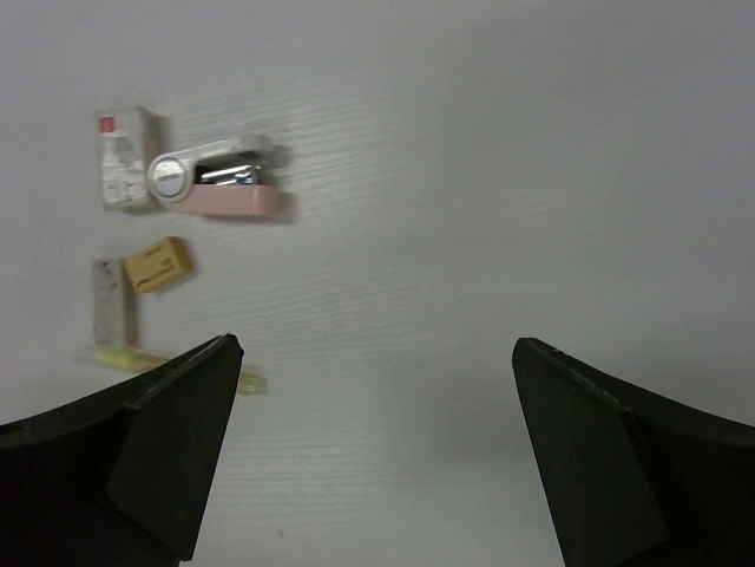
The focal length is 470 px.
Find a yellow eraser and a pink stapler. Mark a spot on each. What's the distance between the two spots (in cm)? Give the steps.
Yellow eraser: pixel (163, 262), depth ≈ 25.8 cm
Pink stapler: pixel (214, 180), depth ≈ 24.0 cm
Difference in the image plane ≈ 5.4 cm
Depth difference = 25.8 - 24.0 = 1.8 cm
Distance = sqrt(difference in the image plane^2 + depth difference^2) = sqrt(5.4^2 + 1.8^2) = 5.7 cm
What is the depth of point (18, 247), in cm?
28.9
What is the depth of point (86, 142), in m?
0.28
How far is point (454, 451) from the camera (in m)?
0.24
